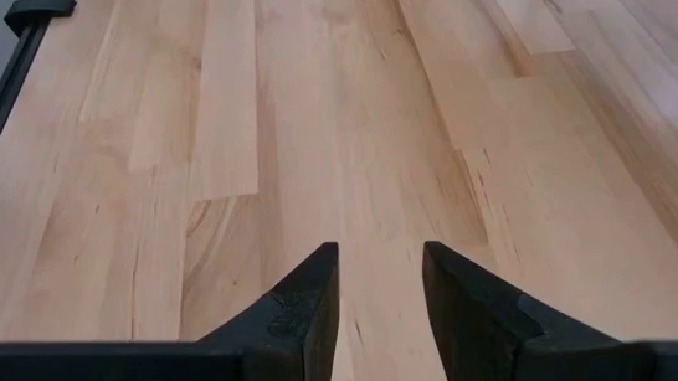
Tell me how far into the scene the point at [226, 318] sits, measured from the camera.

Looks like 8.9 inches.

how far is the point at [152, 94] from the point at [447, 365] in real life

approx 12.5 inches

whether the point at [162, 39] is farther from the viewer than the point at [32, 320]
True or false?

True

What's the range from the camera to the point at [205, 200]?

I'd say 10.6 inches.

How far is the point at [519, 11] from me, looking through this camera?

Roughly 14.5 inches.

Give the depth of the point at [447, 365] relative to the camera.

Approximately 3.5 inches.

